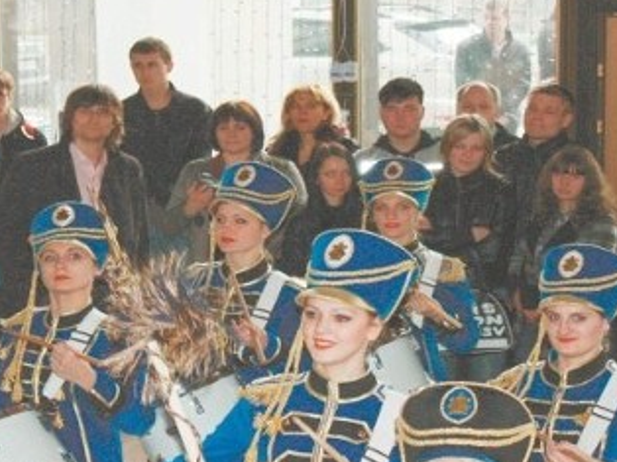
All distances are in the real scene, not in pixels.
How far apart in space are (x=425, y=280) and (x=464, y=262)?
40.3 inches

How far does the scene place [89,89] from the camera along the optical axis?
9.22 metres

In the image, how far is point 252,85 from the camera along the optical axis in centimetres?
1184

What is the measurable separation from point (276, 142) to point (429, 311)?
91.5 inches

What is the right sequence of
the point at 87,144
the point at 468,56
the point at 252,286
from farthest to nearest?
the point at 468,56, the point at 87,144, the point at 252,286

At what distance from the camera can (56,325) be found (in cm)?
641

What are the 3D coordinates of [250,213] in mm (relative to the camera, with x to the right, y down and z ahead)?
(-196, -60, 7677)

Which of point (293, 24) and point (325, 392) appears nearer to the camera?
point (325, 392)

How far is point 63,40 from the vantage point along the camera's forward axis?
40.0ft

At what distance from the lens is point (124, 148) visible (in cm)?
1073

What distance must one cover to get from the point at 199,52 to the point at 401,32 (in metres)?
1.11

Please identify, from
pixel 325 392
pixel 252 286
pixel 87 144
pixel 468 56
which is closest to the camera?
pixel 325 392

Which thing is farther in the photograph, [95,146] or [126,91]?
[126,91]

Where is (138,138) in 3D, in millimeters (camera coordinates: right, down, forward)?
(-798, -434, 10673)

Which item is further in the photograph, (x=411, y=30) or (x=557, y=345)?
(x=411, y=30)

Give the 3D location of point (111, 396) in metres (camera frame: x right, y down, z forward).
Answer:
(-0.54, 0.45, 6.23)

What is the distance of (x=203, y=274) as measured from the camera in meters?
7.03

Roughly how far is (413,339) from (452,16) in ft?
12.6

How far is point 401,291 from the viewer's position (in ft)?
19.7

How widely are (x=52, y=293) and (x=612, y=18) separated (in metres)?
4.26

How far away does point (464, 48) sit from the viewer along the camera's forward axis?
448 inches

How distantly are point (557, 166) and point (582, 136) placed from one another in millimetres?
1189

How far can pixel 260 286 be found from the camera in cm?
757
